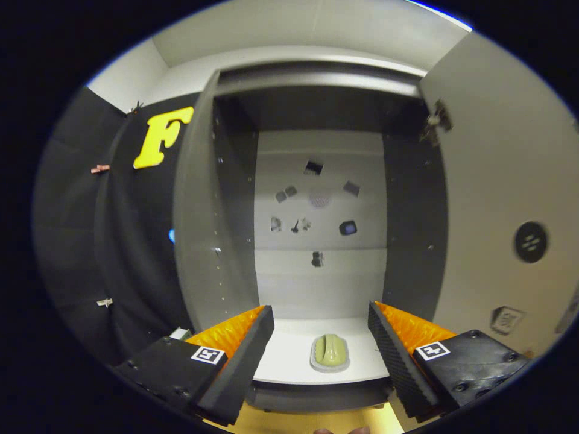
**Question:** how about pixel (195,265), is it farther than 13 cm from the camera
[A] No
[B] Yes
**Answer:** B

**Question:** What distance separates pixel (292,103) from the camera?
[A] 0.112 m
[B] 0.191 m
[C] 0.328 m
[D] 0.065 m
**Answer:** C

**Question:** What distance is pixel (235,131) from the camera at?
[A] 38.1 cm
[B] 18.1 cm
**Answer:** A

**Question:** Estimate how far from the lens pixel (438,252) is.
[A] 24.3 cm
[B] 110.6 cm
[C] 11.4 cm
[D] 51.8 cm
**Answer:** A

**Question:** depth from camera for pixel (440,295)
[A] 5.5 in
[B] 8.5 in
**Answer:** B

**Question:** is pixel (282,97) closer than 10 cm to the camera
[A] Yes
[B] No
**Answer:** B

